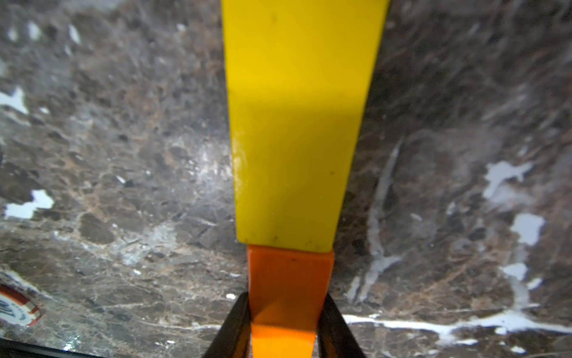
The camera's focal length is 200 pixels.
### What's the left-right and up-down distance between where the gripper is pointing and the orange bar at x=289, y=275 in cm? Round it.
right: 0 centimetres, then up: 3 centimetres

